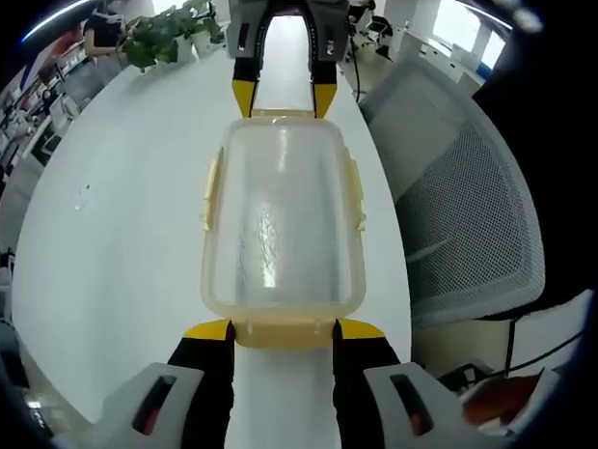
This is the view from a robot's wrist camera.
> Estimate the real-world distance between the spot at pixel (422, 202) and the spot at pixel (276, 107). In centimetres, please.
31.8 cm.
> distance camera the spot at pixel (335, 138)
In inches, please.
7.4 in.
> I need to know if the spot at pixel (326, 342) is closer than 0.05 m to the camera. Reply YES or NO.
NO.
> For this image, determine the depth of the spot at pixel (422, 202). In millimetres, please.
274 mm.
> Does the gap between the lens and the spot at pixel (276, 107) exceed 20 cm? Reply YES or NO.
YES.
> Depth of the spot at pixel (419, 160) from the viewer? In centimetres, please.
28.2 cm.
